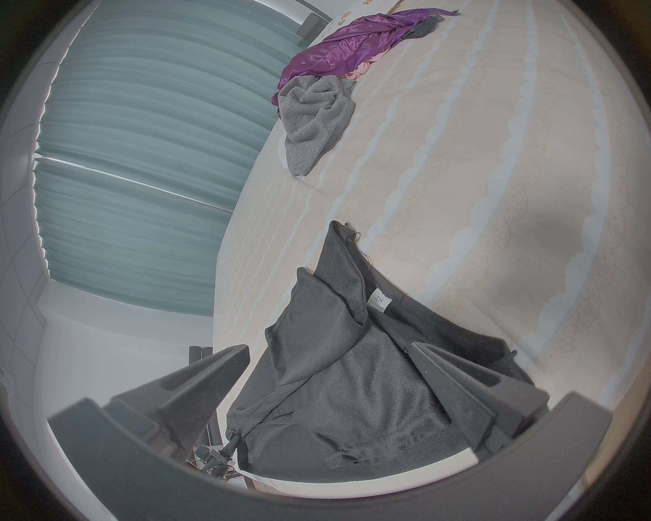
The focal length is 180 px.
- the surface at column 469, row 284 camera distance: 10 cm
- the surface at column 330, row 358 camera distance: 15 cm
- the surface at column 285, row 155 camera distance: 37 cm
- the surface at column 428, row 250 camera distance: 12 cm
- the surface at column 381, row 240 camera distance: 16 cm
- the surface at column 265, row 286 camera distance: 35 cm
